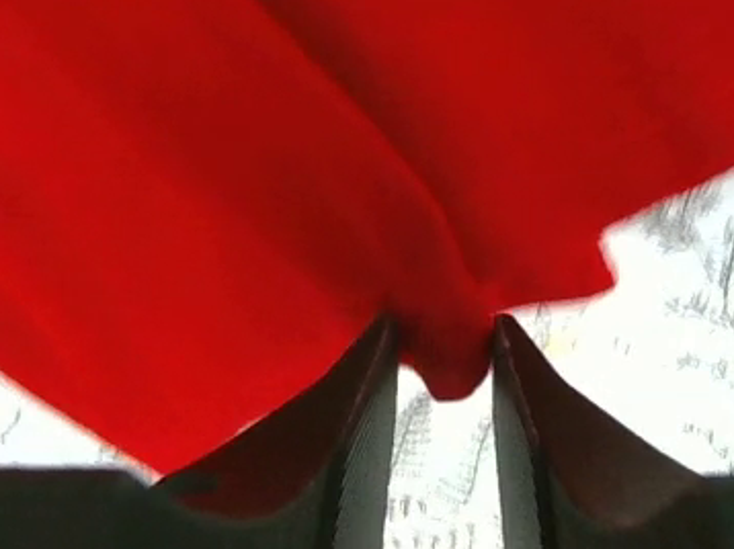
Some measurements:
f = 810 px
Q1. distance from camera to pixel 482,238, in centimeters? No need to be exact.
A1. approx. 14 cm

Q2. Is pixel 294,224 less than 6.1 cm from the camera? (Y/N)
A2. N

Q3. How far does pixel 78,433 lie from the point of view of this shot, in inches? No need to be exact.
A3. approx. 8 in

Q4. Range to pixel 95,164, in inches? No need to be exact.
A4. approx. 6 in

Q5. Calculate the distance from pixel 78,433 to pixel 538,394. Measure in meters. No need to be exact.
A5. approx. 0.14 m

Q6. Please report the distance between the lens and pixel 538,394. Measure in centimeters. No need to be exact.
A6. approx. 10 cm

